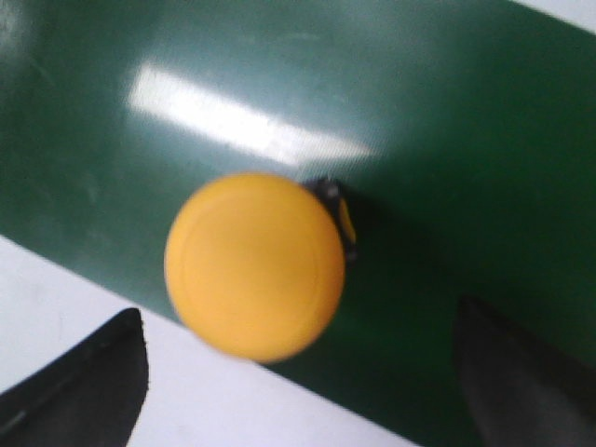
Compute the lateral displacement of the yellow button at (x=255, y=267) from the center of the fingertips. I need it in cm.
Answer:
1.2 centimetres to the left
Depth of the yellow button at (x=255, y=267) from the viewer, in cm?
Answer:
Around 10.0 centimetres
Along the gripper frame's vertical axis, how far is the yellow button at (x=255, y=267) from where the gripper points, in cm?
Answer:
2.5 centimetres up
